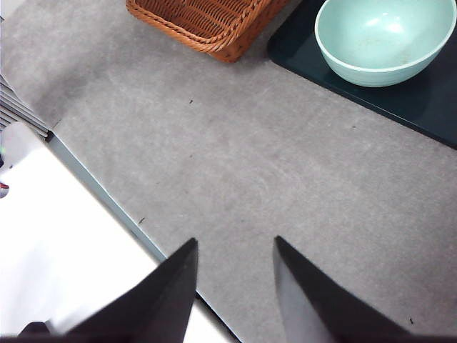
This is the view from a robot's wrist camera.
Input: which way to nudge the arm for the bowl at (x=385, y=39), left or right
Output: Right, that's it.
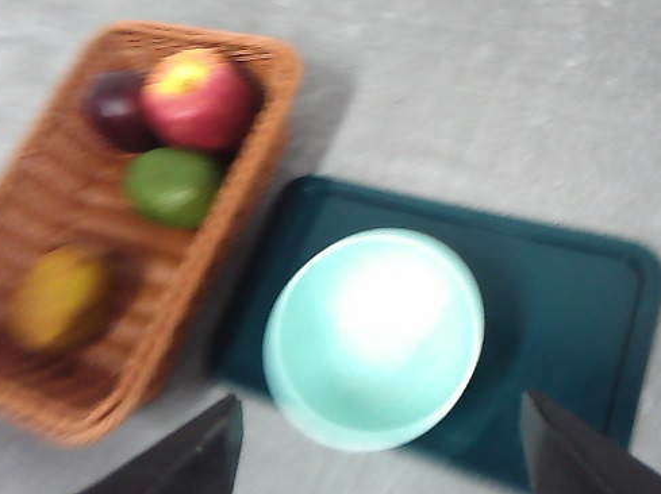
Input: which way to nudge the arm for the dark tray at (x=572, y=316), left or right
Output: Right, that's it.
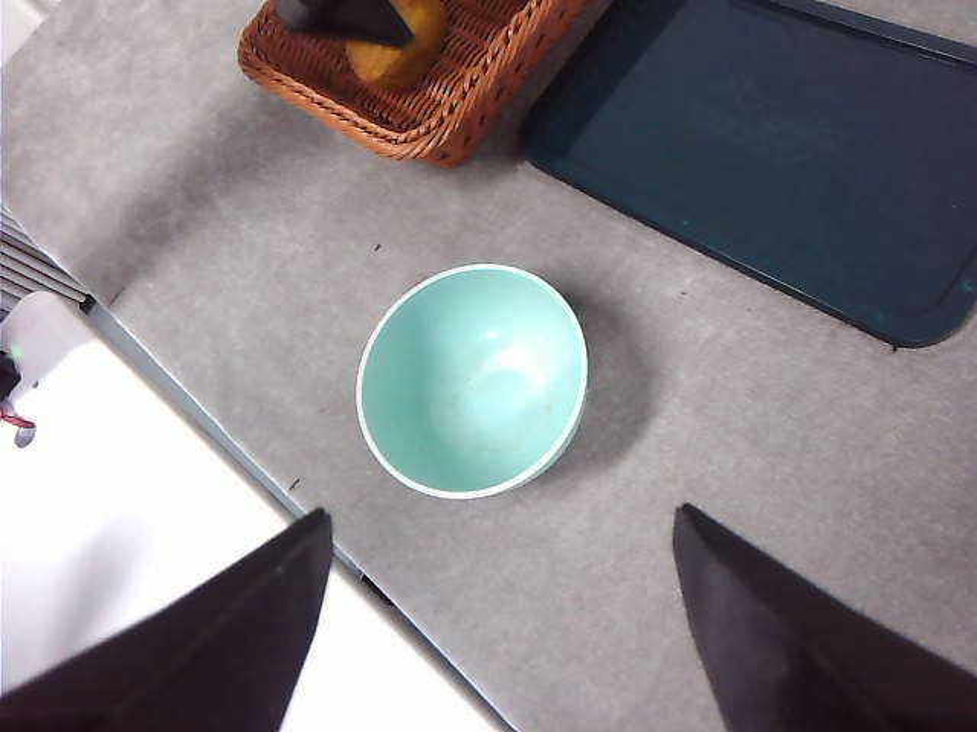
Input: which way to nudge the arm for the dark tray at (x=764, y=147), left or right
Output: Right, that's it.
